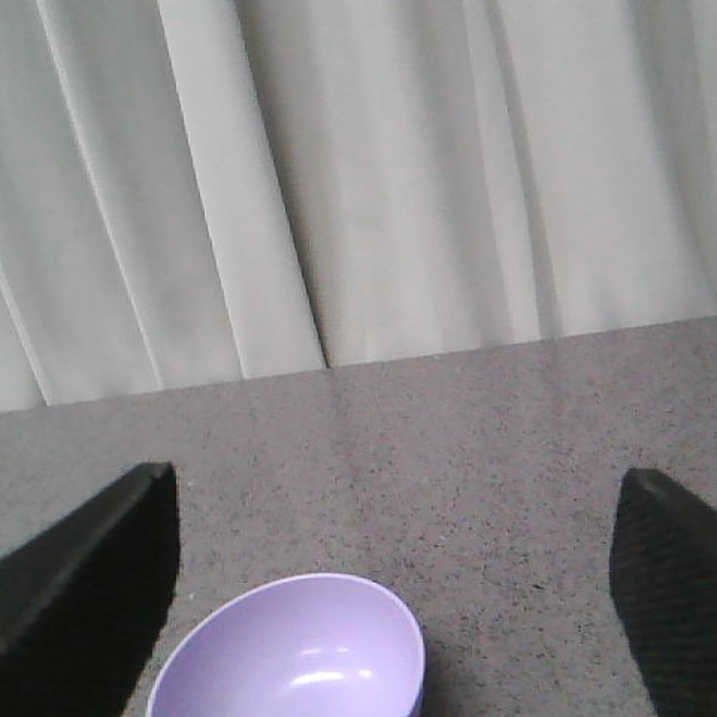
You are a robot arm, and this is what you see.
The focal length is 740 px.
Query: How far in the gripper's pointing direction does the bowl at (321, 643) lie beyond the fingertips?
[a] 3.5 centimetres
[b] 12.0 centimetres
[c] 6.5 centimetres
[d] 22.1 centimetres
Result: d
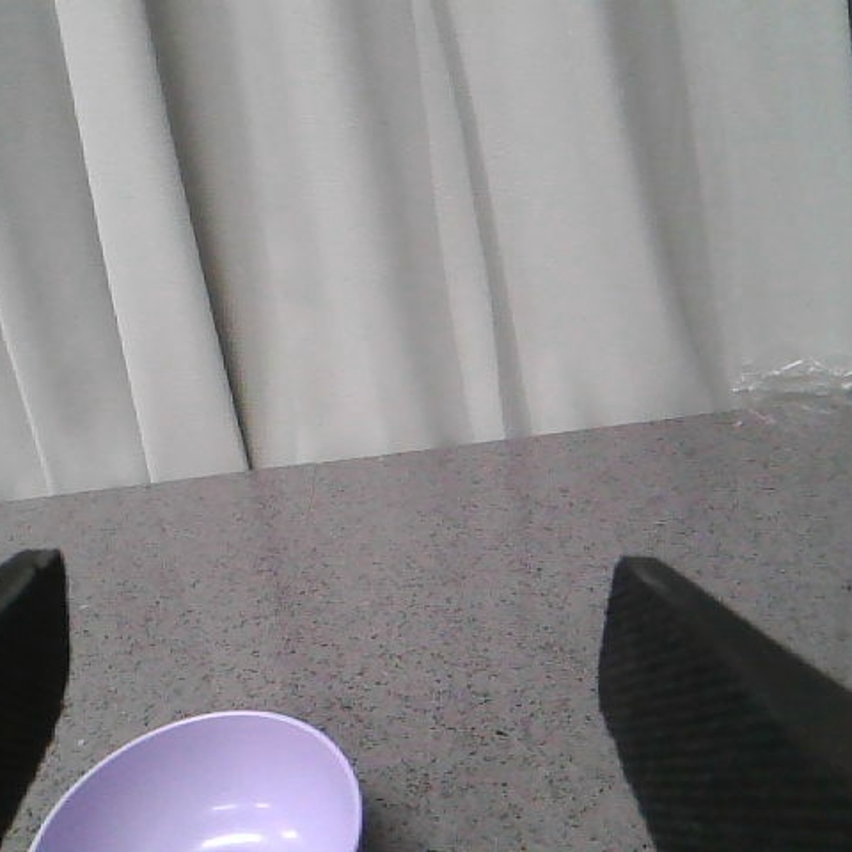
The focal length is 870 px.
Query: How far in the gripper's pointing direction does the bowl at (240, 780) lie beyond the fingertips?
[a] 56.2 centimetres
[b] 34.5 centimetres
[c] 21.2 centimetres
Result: c
